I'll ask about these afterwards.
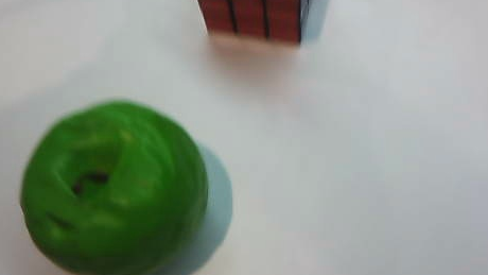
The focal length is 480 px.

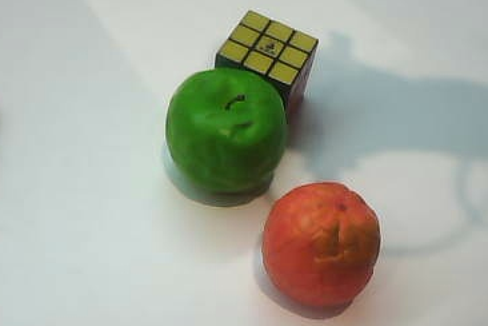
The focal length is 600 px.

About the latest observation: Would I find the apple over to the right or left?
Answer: right
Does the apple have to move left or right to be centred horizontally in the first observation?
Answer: right
